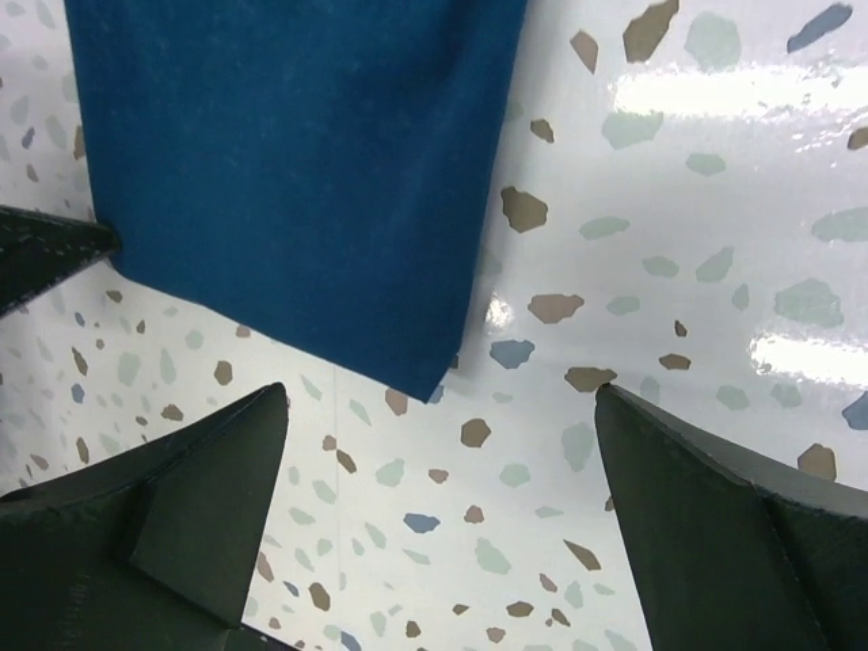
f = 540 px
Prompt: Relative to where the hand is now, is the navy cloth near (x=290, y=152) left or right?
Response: Pretty sure it's left.

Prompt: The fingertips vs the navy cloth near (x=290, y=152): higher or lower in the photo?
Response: In the photo, the fingertips appear lower than the navy cloth near (x=290, y=152).

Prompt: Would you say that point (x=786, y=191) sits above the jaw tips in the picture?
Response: Yes.

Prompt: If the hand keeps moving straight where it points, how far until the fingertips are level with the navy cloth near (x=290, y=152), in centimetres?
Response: Close to 12.0 cm.

